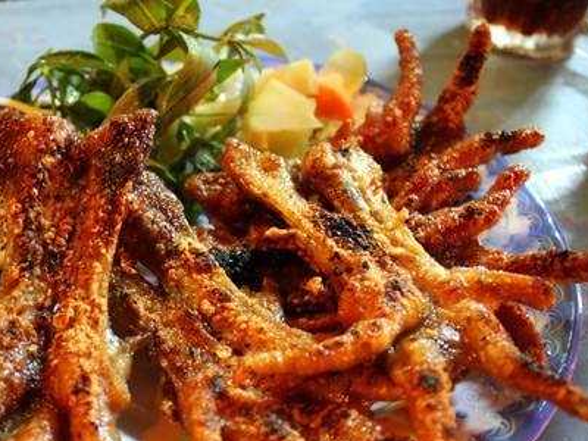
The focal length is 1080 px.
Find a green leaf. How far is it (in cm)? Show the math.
Position in the image: (118, 43)
Endpoints: (93, 34), (152, 56)
Size in pixels = sqrt((152 - 93)^2 + (56 - 34)^2) = 63 px
Real size: about 2.8 cm
Distance from the camera = focal length * real size / size in pixels = 1080 * 2.8 / 63 = 48.0 cm
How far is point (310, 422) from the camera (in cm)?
34.2
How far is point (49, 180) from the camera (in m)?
0.39
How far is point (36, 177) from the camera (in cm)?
38.7
